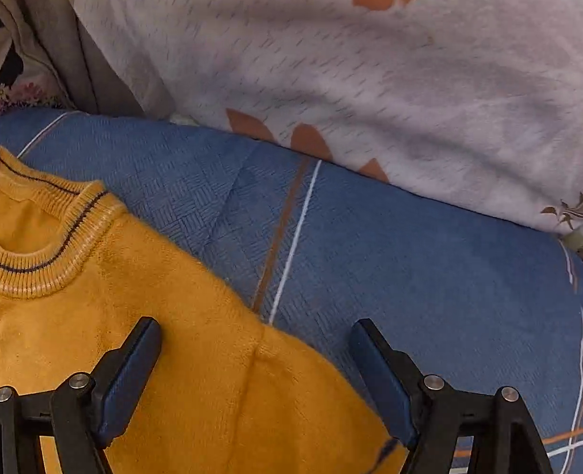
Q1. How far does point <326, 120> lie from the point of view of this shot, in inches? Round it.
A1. ~6 in

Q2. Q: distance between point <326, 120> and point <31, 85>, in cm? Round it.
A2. ~28 cm

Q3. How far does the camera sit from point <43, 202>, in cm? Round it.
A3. ~11 cm

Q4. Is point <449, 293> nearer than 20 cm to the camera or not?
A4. yep

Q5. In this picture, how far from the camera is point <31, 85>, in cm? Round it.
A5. ~17 cm

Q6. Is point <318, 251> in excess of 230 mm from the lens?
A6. nope

